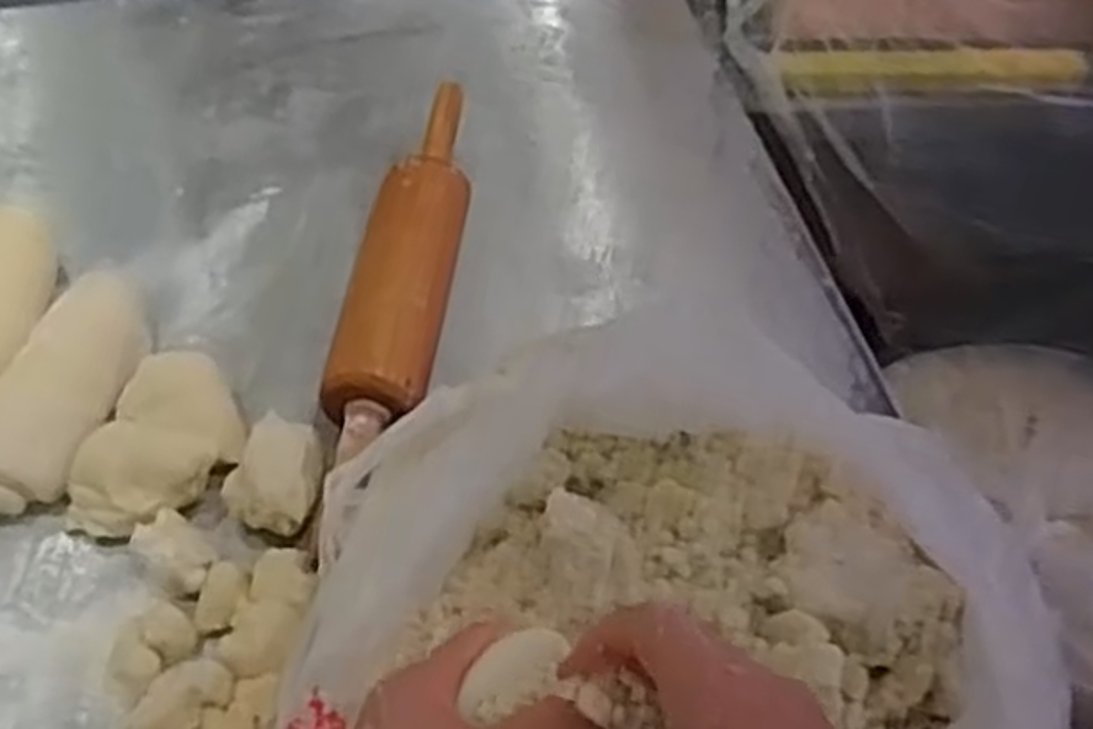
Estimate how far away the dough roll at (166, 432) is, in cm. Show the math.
Opposite edges: (212, 359), (86, 534)
True size ≈ 10.7 cm
Size in the image = sqrt((212 - 86)^2 + (534 - 359)^2) = 216 px
Focal length ≈ 1200 px
Depth = focal length * true size / size in the image = 1200 * 10.7 / 216 = 59.4 cm
